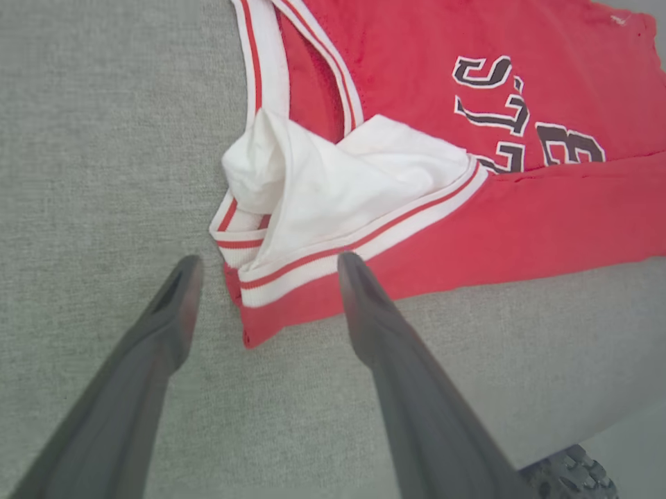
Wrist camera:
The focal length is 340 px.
> Between pixel x=46, y=319 and pixel x=22, y=262, what's the distance?
[A] 0.013 metres
[B] 0.028 metres
[C] 0.059 metres
B
> Find the distance between pixel x=353, y=39 and pixel x=399, y=327.
[A] 0.200 metres
[B] 0.404 metres
[C] 0.574 metres
[D] 0.284 metres
A
> In this picture, how far from the camera is pixel x=353, y=39?
[A] 0.212 metres
[B] 0.323 metres
A
> If you measured straight from pixel x=28, y=145 to pixel x=649, y=299 with a ruler, what would you get?
[A] 0.447 metres
[B] 0.981 metres
A
> Looking at this photo, what's the depth of pixel x=304, y=369?
[A] 0.406 metres
[B] 0.609 metres
[C] 0.271 metres
[D] 0.181 metres
D
> Is pixel x=22, y=262 more than 0.3 metres from where the picture was taken?
[A] No
[B] Yes
A
> Is pixel x=649, y=299 nearer than 0.43 metres to the camera or not?
[A] Yes
[B] No
A
> Relative to pixel x=399, y=327, how far back does pixel x=28, y=145 sit?
[A] 0.057 metres
[B] 0.017 metres
[C] 0.032 metres
A
